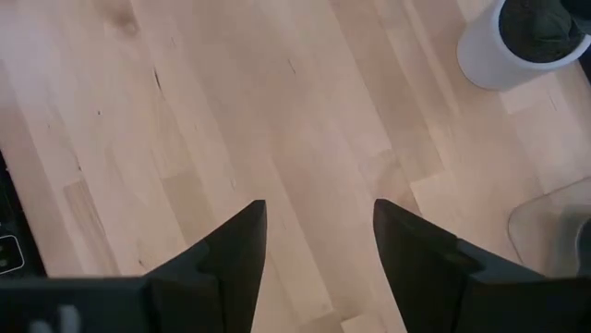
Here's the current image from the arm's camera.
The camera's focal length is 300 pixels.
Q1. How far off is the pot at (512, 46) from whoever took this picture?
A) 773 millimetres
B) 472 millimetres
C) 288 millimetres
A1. C

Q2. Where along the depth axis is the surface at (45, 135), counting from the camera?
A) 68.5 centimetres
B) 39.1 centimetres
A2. B

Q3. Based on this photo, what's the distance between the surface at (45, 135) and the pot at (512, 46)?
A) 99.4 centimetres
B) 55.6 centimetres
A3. B

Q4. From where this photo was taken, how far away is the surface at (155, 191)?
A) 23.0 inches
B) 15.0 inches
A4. B

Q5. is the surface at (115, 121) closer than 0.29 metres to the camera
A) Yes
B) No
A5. B

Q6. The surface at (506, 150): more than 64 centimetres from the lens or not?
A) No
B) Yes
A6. A

